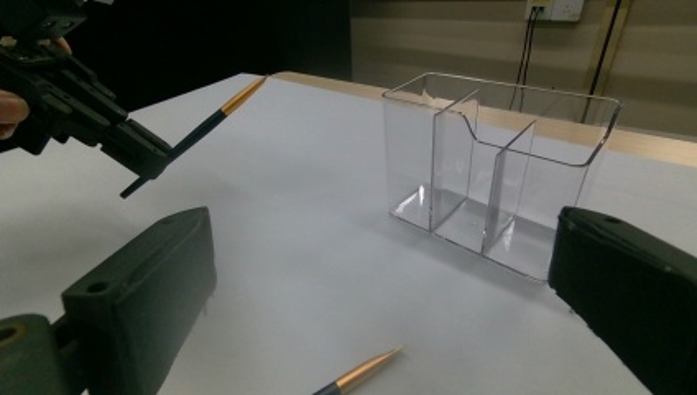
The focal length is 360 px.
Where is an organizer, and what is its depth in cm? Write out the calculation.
Position in the image: (466, 160)
Edges: (384, 106), (579, 192)
Apparent size = √((579 - 384)² + (192 - 106)²) = 213 px
Actual size ≈ 12.6 cm
Depth = focal length · actual size / apparent size = 360 · 12.6 / 213 = 21.3 cm
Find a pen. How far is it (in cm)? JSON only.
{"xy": [357, 376], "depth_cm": 18.1}
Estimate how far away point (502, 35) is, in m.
1.364
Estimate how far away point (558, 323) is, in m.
0.201
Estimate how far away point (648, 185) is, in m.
0.295
